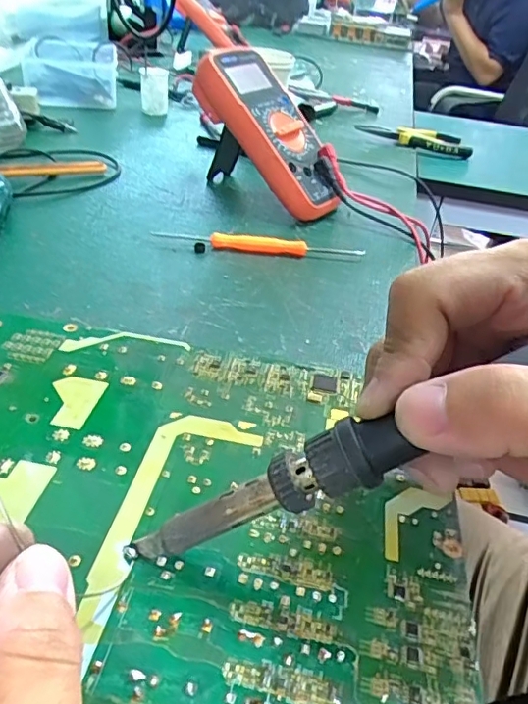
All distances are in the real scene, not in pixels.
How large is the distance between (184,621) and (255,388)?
120mm

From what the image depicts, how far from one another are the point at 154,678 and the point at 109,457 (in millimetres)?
90

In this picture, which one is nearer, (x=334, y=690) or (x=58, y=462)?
(x=334, y=690)

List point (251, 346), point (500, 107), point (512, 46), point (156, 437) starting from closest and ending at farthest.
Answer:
point (156, 437)
point (251, 346)
point (500, 107)
point (512, 46)

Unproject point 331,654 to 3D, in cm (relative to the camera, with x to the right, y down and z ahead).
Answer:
(2.1, 9.5, 17.6)

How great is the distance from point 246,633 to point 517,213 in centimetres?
65.1

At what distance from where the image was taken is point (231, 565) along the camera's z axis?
0.648 ft

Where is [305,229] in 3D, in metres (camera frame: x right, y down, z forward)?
(0.038, -0.111, 0.510)

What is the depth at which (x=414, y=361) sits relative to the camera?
165mm

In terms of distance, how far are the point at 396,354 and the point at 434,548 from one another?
8.8cm

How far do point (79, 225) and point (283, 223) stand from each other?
0.179 m

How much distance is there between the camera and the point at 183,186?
563mm

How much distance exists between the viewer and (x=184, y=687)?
0.164m

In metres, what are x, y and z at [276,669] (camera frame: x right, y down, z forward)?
(0.004, 0.096, 0.171)

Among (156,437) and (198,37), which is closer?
(156,437)

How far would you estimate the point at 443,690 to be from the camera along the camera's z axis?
6.72 inches

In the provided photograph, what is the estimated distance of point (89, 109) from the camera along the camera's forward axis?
0.746 m

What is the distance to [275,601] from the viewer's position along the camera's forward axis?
0.617 ft

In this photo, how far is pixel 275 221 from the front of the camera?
518 mm

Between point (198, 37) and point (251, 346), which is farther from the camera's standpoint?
point (198, 37)

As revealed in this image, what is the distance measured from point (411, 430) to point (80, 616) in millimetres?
118

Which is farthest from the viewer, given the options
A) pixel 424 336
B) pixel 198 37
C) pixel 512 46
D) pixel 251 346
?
pixel 512 46

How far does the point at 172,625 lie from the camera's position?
178 mm
